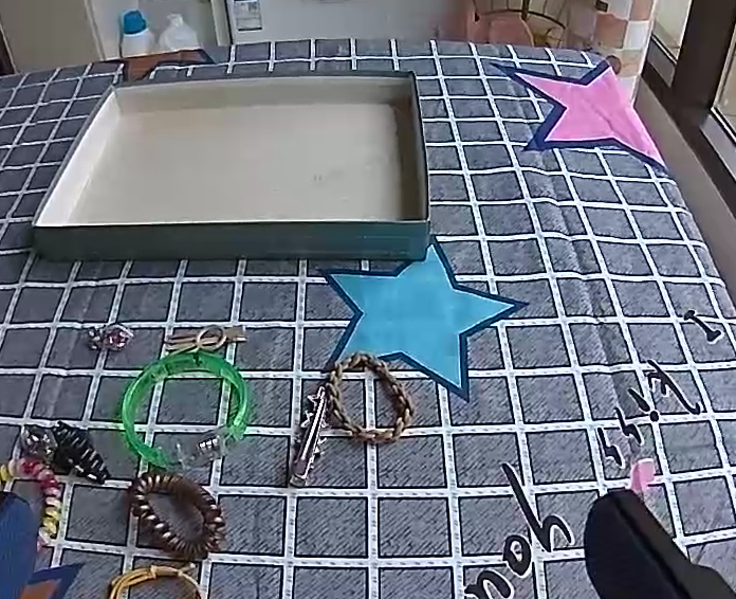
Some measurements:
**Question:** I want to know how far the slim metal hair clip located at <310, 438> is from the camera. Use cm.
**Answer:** 35.7

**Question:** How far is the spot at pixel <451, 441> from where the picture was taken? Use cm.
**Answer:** 36.2

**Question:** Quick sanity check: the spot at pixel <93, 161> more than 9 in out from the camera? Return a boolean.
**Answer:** True

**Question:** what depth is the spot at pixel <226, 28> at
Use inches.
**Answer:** 64.6

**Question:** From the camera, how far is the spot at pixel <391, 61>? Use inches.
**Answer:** 25.5

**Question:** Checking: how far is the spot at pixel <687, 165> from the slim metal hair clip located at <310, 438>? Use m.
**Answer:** 1.279

